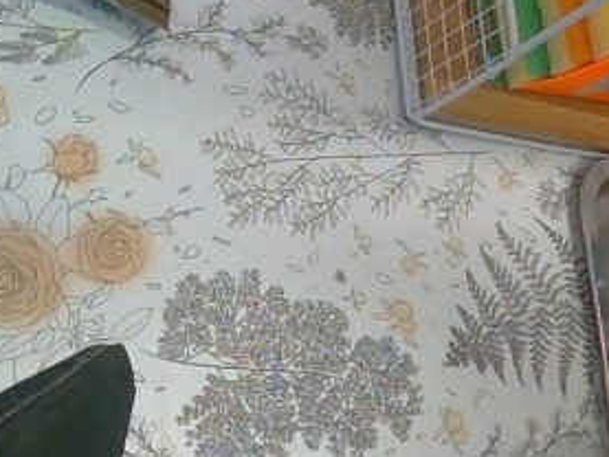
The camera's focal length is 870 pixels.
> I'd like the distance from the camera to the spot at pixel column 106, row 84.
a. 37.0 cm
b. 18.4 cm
a
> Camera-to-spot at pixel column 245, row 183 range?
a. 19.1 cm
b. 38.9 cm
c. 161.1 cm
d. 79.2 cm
b
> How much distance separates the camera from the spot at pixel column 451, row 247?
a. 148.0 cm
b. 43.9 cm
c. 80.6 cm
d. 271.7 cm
b
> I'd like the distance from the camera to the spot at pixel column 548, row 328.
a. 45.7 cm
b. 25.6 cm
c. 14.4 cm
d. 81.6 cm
a
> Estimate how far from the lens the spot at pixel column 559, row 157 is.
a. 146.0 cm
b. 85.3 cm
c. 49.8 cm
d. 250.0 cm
c
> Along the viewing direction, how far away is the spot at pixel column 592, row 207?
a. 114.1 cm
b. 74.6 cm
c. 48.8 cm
c
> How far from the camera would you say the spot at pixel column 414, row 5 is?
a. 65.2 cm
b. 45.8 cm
b
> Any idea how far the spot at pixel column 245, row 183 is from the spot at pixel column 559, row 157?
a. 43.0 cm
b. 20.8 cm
b
